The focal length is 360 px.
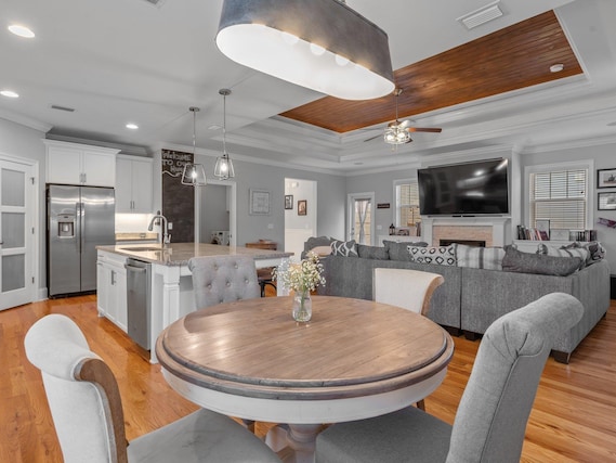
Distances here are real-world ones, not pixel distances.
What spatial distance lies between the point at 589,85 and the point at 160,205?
6.46m

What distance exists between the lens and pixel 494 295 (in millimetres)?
3389

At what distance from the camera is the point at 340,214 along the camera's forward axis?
9.69m

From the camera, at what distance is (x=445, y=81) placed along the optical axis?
4599mm

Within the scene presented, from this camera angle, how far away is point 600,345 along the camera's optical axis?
3.41 meters

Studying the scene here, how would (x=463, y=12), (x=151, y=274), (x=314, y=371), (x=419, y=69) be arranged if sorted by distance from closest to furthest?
(x=314, y=371) < (x=463, y=12) < (x=151, y=274) < (x=419, y=69)

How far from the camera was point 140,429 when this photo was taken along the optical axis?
6.83 feet

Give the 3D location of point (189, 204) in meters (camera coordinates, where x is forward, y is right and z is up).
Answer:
(6.71, -2.19, 0.50)

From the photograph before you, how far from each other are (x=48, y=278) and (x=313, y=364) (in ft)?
19.6

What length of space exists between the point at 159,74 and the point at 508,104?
4.55 metres

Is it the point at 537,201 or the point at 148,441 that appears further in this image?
the point at 537,201

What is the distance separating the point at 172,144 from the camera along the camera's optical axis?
6456 millimetres

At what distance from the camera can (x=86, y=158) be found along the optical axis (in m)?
5.80

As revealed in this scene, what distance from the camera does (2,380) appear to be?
2742 millimetres

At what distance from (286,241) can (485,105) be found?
19.8 feet

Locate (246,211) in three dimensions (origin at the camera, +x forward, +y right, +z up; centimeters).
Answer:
(751, -128, 41)

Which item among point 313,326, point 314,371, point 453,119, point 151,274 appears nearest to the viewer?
point 314,371

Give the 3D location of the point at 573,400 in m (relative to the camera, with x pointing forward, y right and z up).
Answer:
(2.36, 1.76, -1.12)

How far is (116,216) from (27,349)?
6278mm

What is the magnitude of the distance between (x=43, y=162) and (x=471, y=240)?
7.46m

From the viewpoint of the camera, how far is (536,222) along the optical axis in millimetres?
6611

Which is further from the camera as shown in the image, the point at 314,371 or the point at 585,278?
the point at 585,278

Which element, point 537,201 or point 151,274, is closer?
point 151,274
